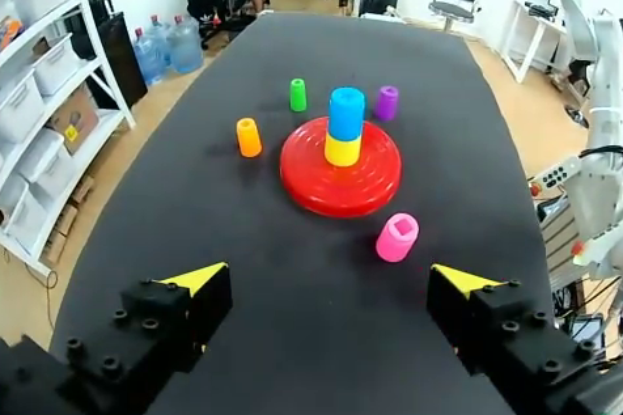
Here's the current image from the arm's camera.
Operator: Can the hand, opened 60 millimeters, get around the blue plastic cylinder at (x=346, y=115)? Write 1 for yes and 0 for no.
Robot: 1
